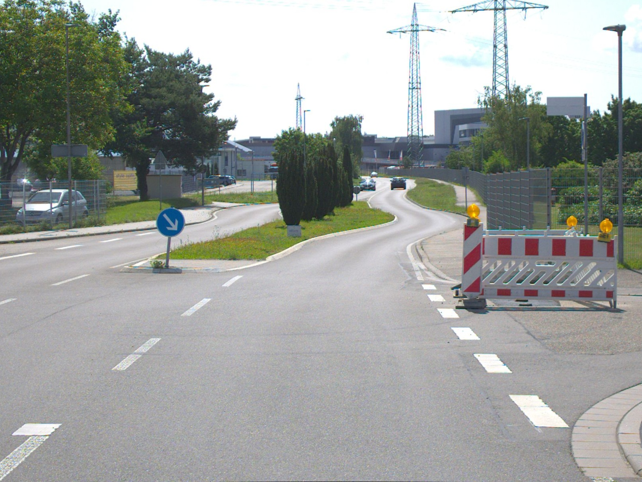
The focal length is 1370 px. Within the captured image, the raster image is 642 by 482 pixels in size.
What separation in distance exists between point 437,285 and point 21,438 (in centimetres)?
1651

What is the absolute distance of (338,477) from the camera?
786 cm

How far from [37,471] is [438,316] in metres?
10.9

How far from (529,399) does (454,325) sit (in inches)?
244

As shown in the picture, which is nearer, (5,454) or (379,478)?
(379,478)

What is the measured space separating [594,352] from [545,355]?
2.31 feet

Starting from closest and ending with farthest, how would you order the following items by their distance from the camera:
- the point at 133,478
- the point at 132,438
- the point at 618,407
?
the point at 133,478 < the point at 132,438 < the point at 618,407

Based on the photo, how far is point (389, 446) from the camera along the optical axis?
8842 mm

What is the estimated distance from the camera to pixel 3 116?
69.3 meters

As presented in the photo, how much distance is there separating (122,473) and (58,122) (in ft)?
210

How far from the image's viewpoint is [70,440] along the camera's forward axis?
8.94m

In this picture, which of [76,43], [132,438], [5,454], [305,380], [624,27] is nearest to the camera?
[5,454]

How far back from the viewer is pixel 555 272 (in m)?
24.7

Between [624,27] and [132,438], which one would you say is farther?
[624,27]

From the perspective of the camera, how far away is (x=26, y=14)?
67048mm

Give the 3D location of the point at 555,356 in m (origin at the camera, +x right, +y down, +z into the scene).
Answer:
(2.39, 1.16, 13.97)

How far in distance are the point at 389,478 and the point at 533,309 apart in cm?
1278

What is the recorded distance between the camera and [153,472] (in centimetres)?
796

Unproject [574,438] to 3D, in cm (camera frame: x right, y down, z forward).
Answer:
(170, 131, 919)

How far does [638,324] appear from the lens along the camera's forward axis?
17.5m

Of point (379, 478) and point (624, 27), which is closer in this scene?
point (379, 478)

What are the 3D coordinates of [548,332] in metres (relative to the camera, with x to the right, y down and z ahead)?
(2.71, 1.08, 16.36)

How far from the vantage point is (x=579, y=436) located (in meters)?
9.29
